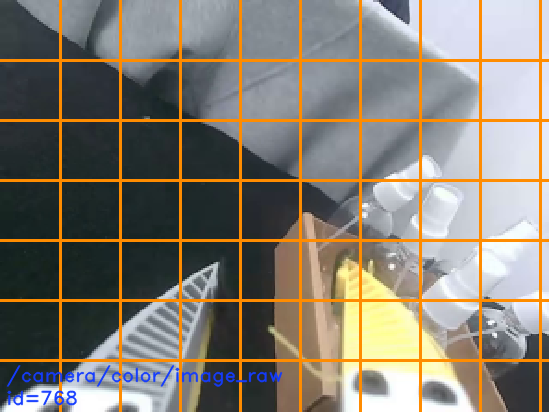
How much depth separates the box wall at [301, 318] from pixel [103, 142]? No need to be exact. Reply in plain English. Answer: How much farther pixel [103, 142] is than the box wall at [301, 318] from the camera: 94 millimeters.
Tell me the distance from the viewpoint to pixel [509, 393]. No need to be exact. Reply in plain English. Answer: From the viewpoint of this photo, pixel [509, 393] is 375 millimeters away.
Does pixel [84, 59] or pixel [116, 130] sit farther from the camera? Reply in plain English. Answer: Between pixel [84, 59] and pixel [116, 130], the object deeper in the scene is pixel [84, 59].
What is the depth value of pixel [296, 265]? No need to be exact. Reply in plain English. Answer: The camera is separated from pixel [296, 265] by 297 millimeters.
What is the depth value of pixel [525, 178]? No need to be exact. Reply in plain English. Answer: The range from the camera to pixel [525, 178] is 853 millimeters.
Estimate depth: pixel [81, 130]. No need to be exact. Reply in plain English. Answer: The distance from the camera to pixel [81, 130] is 346 millimeters.
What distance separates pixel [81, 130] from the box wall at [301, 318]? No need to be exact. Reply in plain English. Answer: A straight line from pixel [81, 130] to the box wall at [301, 318] would be 250 millimeters long.
